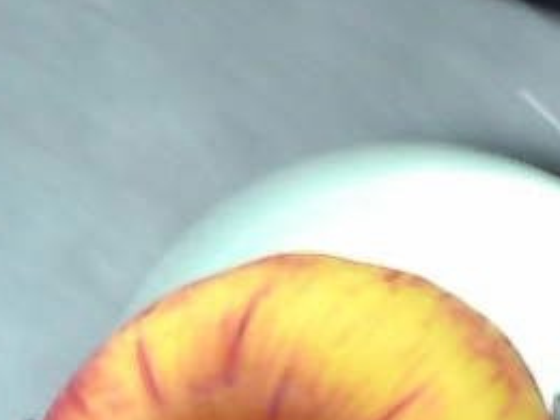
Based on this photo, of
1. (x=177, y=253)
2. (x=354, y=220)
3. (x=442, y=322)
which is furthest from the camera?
(x=177, y=253)

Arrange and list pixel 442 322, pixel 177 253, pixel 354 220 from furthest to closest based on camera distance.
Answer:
1. pixel 177 253
2. pixel 354 220
3. pixel 442 322

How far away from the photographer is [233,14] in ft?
1.166

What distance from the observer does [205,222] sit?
0.338 m

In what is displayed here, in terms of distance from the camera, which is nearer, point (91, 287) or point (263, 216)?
point (263, 216)

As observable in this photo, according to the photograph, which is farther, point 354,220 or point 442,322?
point 354,220

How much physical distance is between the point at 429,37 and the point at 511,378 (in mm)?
227

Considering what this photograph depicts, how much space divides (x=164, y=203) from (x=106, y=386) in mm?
236

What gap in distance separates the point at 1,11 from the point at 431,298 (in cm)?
32.1

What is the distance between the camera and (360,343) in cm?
10.9

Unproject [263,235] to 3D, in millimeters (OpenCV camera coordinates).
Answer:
(-5, 8, 306)

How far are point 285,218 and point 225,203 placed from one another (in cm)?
3.9

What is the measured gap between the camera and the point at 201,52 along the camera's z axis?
0.357 metres

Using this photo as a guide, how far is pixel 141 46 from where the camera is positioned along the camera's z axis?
36.7cm

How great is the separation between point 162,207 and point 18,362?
77 mm

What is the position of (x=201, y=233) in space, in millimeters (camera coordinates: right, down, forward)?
(-27, 8, 338)

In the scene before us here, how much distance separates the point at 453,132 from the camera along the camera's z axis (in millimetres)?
314

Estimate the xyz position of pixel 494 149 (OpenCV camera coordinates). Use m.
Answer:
(0.068, -0.019, 0.308)

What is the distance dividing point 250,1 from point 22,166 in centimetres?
10.7

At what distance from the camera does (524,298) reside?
0.288 m

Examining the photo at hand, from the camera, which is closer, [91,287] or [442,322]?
[442,322]

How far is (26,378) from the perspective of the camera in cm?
34.8

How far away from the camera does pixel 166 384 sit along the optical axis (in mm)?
109
